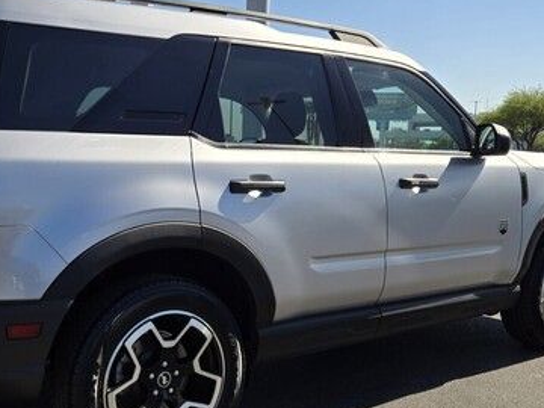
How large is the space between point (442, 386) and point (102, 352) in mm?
2217

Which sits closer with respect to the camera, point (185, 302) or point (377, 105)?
point (185, 302)

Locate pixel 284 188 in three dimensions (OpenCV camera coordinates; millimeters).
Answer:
(54, -71, 2952)

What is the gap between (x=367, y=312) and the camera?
11.1 ft

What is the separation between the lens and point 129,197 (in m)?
2.49

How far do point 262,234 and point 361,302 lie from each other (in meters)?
0.80

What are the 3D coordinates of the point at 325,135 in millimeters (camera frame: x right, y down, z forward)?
(260, -339, 3275)

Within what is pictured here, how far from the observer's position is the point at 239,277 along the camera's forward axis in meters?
2.87

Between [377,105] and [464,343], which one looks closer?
[377,105]

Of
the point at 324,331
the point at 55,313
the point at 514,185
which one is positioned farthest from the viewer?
the point at 514,185

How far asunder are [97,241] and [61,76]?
67 centimetres

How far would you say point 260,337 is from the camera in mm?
2965

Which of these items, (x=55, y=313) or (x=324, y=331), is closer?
(x=55, y=313)

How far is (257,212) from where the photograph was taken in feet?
9.39

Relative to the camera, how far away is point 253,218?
112 inches

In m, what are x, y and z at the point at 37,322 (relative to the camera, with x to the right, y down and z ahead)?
(-0.86, 0.43, 2.29)

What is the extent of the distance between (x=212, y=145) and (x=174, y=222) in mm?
404

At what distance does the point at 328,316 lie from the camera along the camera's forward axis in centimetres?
323

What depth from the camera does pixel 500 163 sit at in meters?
4.10

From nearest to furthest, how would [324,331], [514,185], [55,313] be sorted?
[55,313]
[324,331]
[514,185]

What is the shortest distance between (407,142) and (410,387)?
1402 mm

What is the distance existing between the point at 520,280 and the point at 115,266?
2.80 metres

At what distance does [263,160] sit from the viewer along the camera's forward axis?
2.93 m
